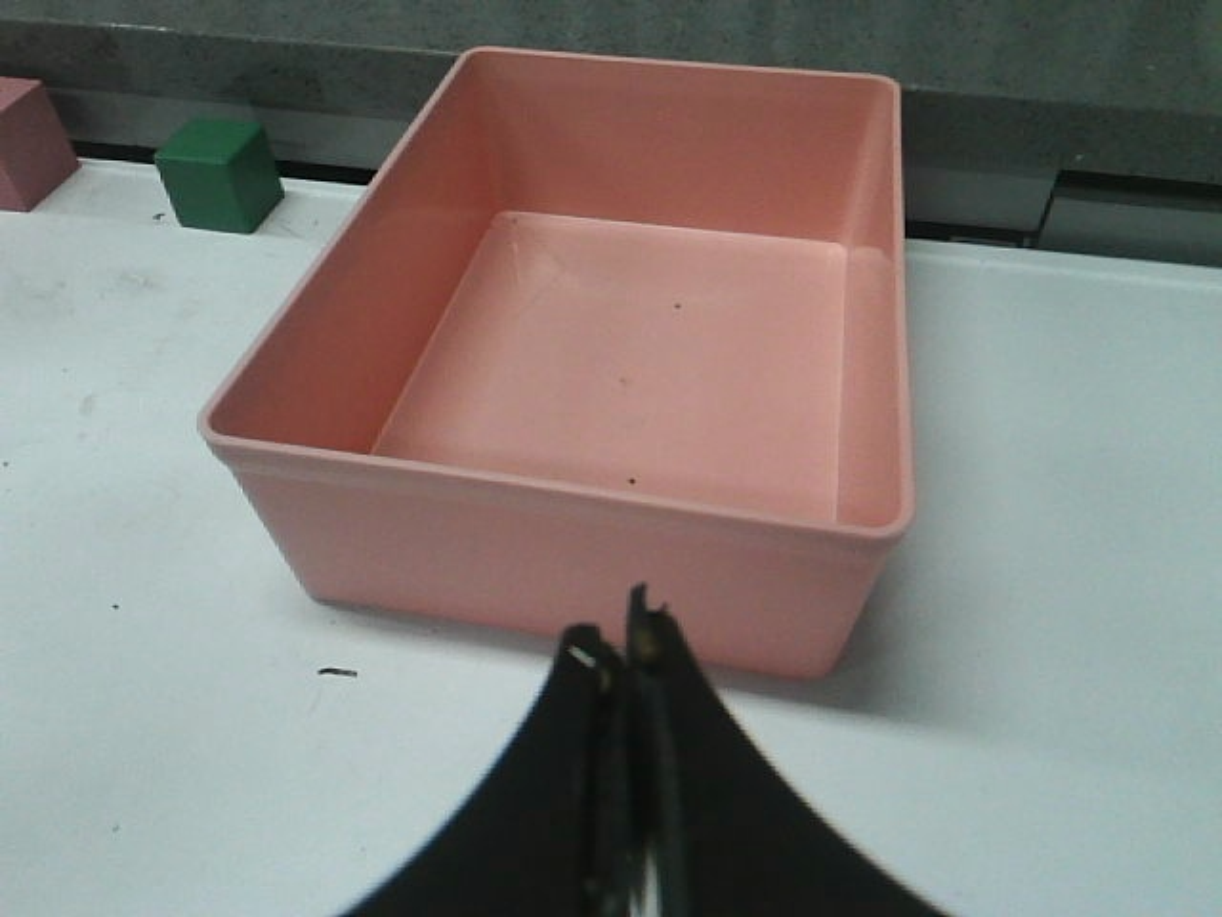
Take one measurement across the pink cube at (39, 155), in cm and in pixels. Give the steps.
True span ≈ 7.4 cm
Edge pixels: (39, 81), (39, 201)
Span in the image = 201 - 81 = 120 px
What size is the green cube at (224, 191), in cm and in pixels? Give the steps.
True span ≈ 7.1 cm
Edge pixels: (201, 120), (238, 232)
Span in the image = sqrt((238 - 201)^2 + (232 - 120)^2) = 118 px
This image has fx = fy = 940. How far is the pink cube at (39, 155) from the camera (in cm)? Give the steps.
Distance = focal length * true span / span in the image = 940 * 7.4 / 120 = 58.0 cm
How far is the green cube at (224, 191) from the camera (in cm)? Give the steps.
Distance = focal length * true span / span in the image = 940 * 7.1 / 118 = 56.6 cm
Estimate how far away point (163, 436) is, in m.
0.463
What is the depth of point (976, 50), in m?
0.542
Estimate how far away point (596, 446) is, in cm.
45.0
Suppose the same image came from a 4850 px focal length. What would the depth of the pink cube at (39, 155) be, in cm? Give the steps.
Distance = focal length * true span / span in the image = 4850 * 7.4 / 120 = 299.1 cm
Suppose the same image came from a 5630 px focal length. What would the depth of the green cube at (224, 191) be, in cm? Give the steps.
Distance = focal length * true span / span in the image = 5630 * 7.1 / 118 = 338.8 cm
